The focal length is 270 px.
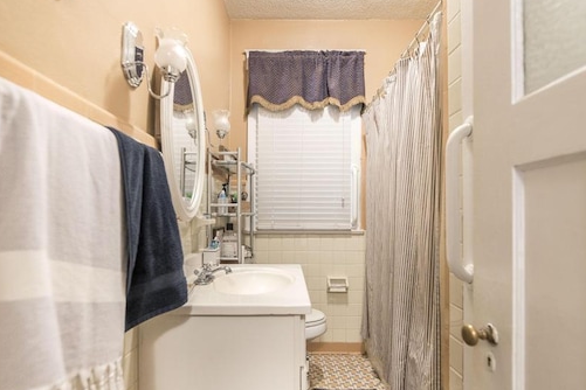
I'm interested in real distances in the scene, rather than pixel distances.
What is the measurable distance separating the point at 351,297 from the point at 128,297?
1858 millimetres

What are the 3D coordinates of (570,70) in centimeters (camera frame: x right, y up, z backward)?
(44, 20, -45)

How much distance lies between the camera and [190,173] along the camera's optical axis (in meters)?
1.17

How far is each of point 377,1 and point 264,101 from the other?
112 cm

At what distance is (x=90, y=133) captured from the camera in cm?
49

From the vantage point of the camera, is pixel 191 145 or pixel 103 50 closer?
pixel 103 50

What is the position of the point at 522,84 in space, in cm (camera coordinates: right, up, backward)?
(43, 20, -52)

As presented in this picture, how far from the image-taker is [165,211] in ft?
2.25

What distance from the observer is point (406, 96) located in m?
1.39

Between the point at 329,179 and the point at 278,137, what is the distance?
1.75 ft

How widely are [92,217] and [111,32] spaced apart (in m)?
0.58

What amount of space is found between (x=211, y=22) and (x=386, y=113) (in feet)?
4.01

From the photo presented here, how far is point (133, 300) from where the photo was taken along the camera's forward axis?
61cm

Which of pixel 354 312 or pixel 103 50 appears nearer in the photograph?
pixel 103 50

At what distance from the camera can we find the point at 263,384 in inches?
32.1

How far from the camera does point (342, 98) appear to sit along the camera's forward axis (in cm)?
225

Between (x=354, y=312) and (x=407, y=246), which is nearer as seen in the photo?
(x=407, y=246)

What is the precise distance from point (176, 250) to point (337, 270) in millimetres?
1679

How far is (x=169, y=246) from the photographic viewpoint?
682mm

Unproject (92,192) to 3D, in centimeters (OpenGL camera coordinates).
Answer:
(-35, 0, -48)

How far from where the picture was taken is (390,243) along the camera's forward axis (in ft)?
5.17

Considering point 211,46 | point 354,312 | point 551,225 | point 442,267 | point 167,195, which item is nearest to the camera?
point 551,225

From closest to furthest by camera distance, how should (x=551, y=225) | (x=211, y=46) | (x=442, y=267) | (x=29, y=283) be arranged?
(x=29, y=283)
(x=551, y=225)
(x=442, y=267)
(x=211, y=46)
